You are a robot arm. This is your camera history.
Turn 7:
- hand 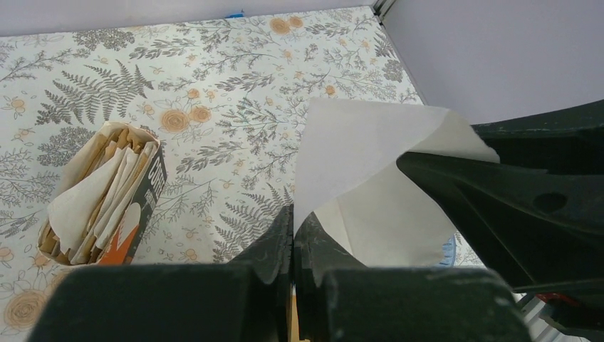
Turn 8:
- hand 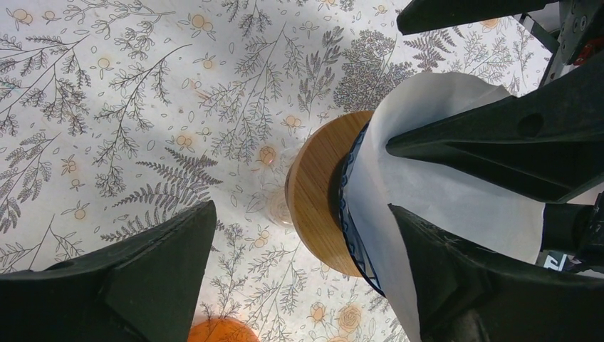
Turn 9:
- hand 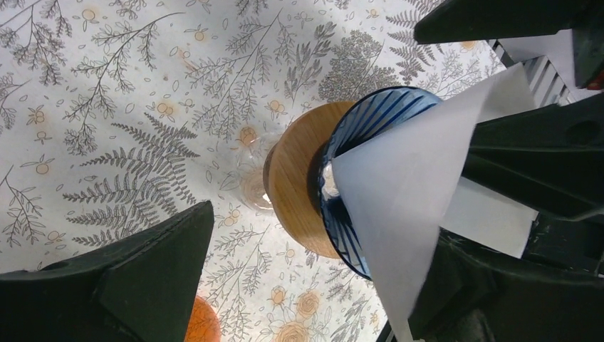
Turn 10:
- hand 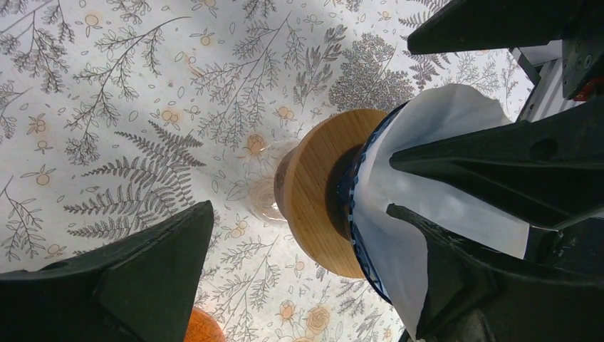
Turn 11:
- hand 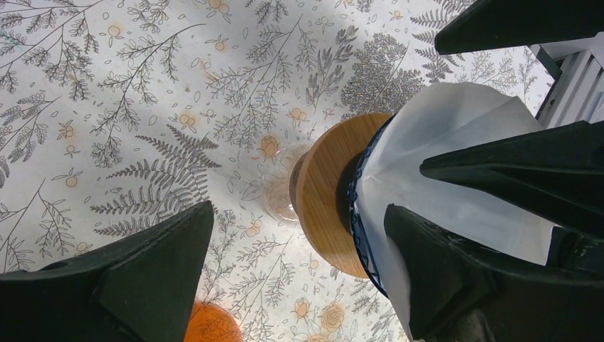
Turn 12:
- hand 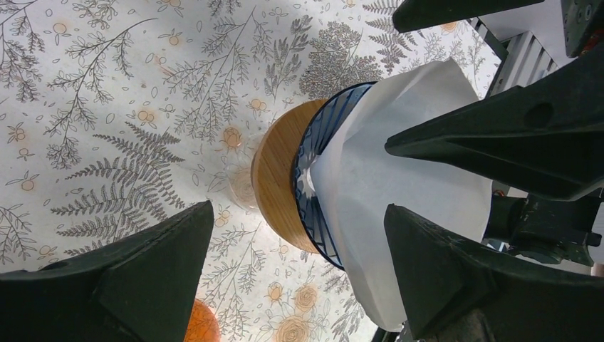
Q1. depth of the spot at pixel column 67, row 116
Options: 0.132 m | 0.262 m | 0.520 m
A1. 0.262 m

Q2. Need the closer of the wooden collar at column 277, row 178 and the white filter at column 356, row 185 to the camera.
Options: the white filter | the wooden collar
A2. the white filter

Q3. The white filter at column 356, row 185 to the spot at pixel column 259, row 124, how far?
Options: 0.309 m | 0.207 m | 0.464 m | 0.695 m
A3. 0.207 m

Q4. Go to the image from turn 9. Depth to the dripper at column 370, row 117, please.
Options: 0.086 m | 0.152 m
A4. 0.152 m

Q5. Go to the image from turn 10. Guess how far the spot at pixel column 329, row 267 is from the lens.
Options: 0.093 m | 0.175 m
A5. 0.175 m

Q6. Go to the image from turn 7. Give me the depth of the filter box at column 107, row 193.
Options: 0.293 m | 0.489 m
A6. 0.293 m

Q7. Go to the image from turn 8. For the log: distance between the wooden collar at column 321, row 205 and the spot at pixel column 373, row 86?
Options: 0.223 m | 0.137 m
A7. 0.223 m

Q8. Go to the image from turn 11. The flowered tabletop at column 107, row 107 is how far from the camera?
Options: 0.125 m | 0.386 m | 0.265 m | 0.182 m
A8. 0.265 m

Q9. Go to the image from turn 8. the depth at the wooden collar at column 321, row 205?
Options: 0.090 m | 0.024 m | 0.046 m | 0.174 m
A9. 0.174 m

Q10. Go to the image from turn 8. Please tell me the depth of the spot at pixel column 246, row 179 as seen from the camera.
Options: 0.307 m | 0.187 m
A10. 0.307 m

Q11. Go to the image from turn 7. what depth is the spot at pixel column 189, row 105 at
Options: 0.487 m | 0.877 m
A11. 0.487 m

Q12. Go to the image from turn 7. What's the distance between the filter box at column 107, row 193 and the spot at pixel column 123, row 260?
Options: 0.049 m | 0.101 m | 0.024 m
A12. 0.101 m

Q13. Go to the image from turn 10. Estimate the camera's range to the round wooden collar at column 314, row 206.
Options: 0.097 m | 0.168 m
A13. 0.168 m

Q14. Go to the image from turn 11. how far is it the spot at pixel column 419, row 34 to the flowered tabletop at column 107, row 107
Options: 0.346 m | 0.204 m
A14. 0.346 m

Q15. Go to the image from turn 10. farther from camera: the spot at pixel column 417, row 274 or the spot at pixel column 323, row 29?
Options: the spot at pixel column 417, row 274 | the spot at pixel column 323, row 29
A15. the spot at pixel column 323, row 29

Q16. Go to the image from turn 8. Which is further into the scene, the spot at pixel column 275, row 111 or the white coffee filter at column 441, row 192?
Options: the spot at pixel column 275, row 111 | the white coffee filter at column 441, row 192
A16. the spot at pixel column 275, row 111

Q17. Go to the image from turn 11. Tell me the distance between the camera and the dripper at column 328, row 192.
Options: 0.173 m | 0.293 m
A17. 0.173 m

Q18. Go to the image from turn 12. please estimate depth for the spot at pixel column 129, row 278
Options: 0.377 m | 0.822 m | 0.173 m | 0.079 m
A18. 0.079 m

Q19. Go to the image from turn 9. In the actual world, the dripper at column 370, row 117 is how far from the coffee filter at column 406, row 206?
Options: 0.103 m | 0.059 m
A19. 0.059 m

